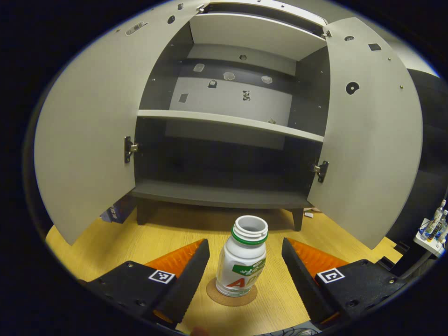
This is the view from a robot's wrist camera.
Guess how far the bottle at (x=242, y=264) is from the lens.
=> The depth is 4.9 inches.
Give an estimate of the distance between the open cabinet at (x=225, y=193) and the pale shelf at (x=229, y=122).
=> Looks like 7.4 inches.
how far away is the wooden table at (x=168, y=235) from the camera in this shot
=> It's about 12.8 inches away.
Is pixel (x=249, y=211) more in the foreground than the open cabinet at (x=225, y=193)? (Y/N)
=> N
